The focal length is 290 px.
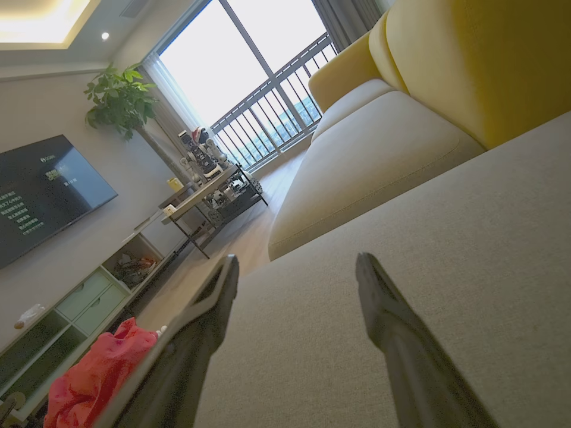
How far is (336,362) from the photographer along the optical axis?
257 mm

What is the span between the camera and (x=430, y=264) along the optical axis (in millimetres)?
279

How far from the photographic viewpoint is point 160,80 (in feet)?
11.176

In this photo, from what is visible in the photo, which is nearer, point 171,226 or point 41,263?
point 41,263

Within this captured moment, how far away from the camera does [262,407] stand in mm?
271

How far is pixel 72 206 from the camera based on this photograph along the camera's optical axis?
7.610 ft

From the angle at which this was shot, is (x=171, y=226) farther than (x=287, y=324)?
Yes

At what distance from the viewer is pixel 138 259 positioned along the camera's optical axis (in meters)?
2.466

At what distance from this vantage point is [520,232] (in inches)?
9.58

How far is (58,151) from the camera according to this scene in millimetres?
2416

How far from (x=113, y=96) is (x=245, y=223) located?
1.814 meters

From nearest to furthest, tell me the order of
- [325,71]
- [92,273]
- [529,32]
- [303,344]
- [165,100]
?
[303,344] < [529,32] < [92,273] < [325,71] < [165,100]

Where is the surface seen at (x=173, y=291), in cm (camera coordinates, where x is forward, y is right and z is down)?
(210.8, -79.1, 54.9)

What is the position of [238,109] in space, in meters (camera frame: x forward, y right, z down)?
(3.520, -0.558, -1.252)

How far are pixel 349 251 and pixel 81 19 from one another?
326.5 cm

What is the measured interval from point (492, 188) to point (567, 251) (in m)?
0.125

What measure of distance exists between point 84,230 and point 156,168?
106.2cm

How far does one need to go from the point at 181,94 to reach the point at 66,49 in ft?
3.783

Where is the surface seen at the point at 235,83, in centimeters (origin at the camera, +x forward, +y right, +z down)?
(343.0, -57.3, -152.1)

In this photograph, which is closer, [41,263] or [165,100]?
[41,263]

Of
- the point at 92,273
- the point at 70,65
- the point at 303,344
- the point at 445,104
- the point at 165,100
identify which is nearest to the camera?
the point at 303,344

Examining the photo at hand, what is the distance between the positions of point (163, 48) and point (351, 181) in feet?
11.596

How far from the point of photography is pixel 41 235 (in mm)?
2077
